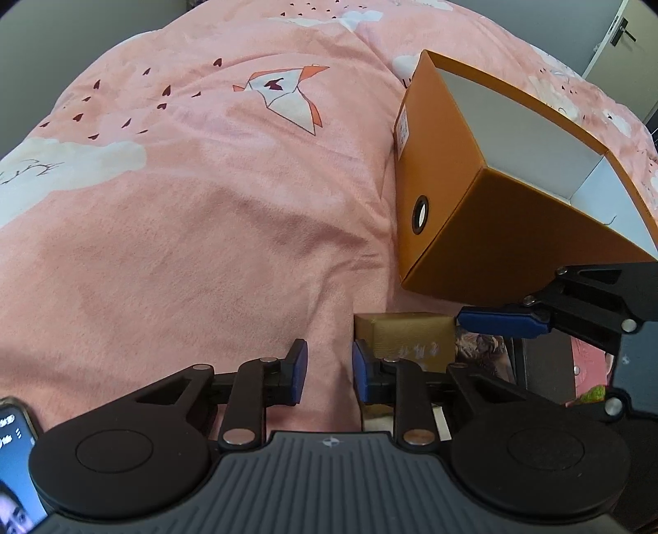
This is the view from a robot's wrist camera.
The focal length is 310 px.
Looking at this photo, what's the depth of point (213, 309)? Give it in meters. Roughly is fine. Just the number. 0.11
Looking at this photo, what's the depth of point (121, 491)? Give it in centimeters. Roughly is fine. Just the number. 4
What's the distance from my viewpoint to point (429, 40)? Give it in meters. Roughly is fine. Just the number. 0.34
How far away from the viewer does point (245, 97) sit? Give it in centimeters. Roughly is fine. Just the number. 22
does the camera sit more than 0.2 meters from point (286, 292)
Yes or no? no
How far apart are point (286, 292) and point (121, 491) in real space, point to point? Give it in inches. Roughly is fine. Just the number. 4
